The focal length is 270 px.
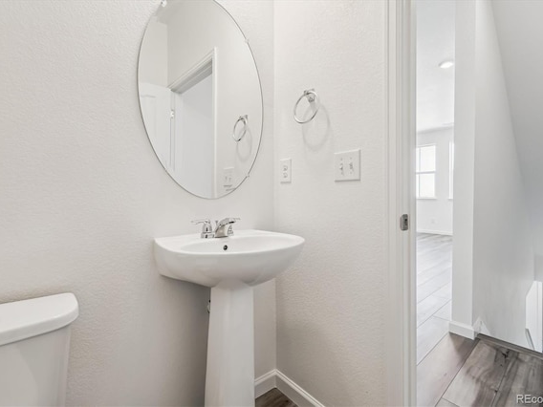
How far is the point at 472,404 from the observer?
4.33 ft

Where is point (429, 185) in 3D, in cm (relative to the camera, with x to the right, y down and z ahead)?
(375, -42, 647)

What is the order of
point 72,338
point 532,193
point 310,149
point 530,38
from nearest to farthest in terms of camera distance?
1. point 72,338
2. point 310,149
3. point 530,38
4. point 532,193

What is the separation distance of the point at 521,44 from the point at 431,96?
2.21 m

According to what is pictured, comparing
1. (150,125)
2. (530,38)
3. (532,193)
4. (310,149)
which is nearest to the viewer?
(150,125)

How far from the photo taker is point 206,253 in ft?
2.69

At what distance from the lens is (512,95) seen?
2.44 meters

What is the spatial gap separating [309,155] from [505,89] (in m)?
2.37

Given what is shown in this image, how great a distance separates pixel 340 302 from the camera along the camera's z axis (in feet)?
3.72

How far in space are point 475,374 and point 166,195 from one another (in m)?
1.90

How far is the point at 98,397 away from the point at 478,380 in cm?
182

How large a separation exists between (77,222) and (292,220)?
2.84 ft

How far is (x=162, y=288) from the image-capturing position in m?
1.08

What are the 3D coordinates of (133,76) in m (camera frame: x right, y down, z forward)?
(-0.51, -0.47, 1.02)

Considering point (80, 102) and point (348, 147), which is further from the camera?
point (348, 147)

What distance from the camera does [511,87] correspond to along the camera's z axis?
7.89ft

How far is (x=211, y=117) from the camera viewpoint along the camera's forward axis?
4.07ft

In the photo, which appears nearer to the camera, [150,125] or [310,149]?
[150,125]

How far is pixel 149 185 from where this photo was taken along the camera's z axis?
1.05 metres

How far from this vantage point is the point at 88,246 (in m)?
0.92

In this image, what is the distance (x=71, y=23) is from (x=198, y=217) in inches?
31.0

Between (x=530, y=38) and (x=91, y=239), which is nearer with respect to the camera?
(x=91, y=239)

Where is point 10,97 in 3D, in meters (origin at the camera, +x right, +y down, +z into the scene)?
(-0.76, -0.31, 0.80)
